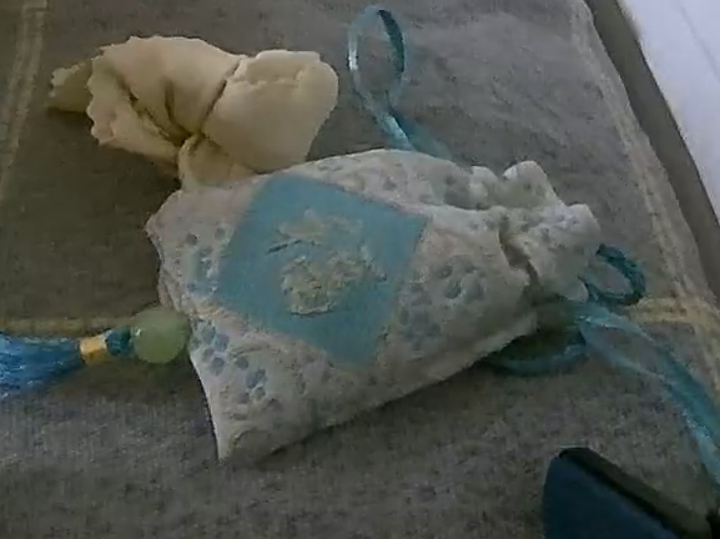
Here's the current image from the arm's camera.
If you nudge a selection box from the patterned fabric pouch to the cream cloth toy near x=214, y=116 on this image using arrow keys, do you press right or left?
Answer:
left
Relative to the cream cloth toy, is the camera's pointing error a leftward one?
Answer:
no
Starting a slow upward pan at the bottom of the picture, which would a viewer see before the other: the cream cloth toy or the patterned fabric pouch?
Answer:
the patterned fabric pouch
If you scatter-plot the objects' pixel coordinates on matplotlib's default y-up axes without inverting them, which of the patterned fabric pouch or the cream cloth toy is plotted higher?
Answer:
the patterned fabric pouch
